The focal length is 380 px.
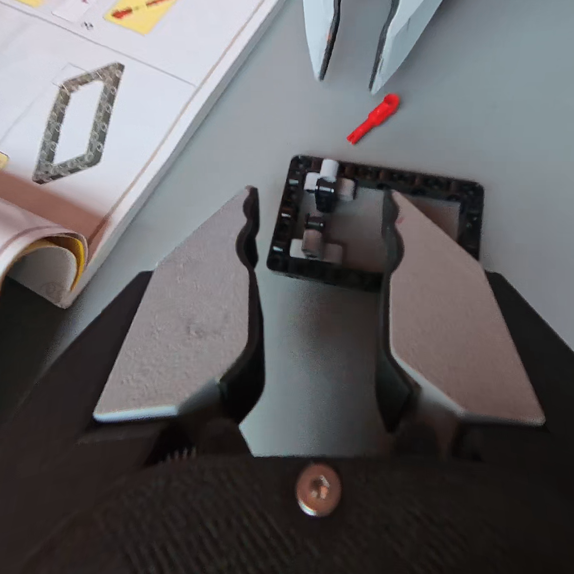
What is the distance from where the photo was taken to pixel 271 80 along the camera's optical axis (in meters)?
0.182

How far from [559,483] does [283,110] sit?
0.176 m

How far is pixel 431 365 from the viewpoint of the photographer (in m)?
0.071

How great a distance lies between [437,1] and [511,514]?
167mm

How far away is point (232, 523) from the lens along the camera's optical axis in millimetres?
53

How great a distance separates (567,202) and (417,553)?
0.170 m

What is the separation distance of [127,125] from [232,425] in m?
0.170

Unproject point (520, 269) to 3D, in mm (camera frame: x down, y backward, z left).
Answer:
(-9, -155, -102)

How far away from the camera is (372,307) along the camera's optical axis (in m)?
0.161

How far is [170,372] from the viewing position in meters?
0.075

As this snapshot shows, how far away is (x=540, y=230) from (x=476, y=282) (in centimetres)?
10.0

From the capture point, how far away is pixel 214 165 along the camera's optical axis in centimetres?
18.0

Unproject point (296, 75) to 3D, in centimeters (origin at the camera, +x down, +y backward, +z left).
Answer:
(-11.3, -18.1, -0.5)

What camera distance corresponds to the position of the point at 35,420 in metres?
0.070

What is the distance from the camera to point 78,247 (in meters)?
0.163

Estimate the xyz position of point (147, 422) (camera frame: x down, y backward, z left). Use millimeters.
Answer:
(21, -69, 22)

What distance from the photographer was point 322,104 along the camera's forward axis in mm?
177
